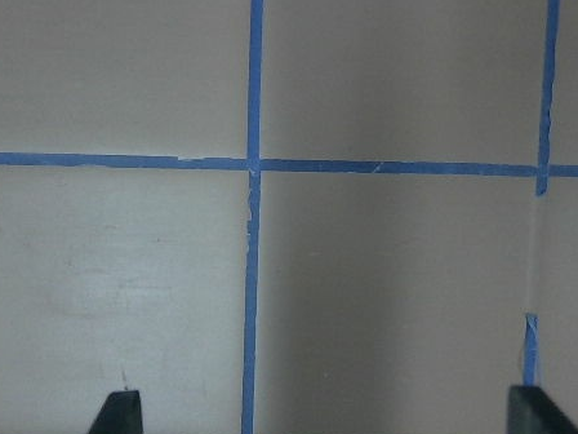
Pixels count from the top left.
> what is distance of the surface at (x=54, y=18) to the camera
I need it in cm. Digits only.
47.5
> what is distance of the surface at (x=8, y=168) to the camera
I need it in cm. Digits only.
48.7
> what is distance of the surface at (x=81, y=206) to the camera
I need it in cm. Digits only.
49.4
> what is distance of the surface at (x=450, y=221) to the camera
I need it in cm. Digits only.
50.9
